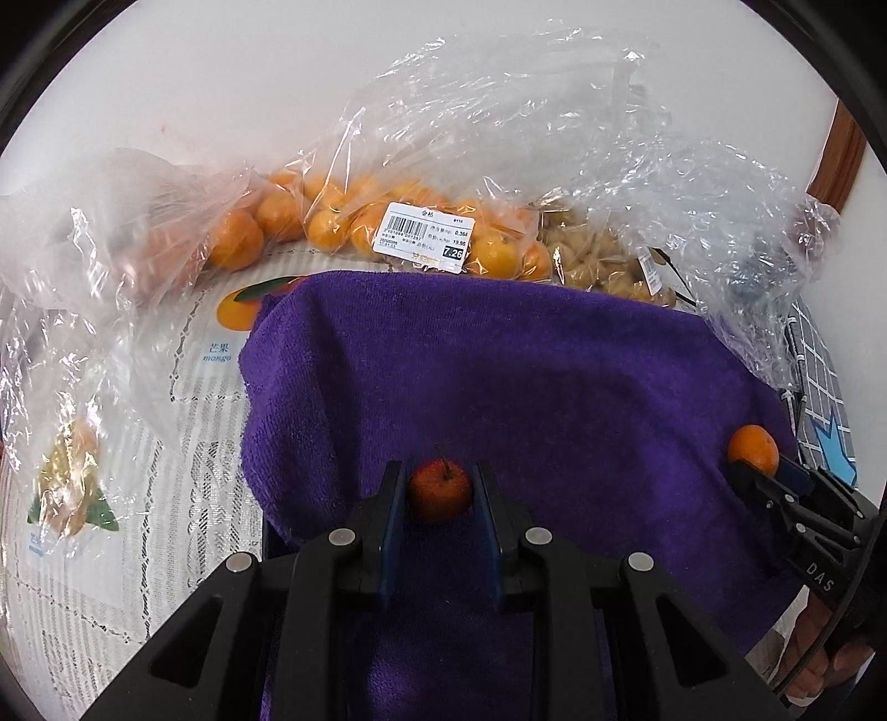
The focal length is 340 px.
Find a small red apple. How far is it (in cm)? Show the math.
Pixel: (438, 491)
Opposite edges: (425, 463), (453, 519)
Apparent span = sqrt((453 - 425)**2 + (519 - 463)**2) = 63 px
Physical span ~ 2.2 cm
Depth = focal length * physical span / apparent span = 340 * 2.2 / 63 = 11.9 cm
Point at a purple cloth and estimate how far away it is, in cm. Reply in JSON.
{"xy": [605, 409], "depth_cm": 17.0}
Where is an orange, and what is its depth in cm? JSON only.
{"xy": [235, 241], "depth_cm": 17.3}
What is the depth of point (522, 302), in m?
0.165
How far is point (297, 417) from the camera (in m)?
0.108
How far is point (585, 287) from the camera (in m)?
0.216
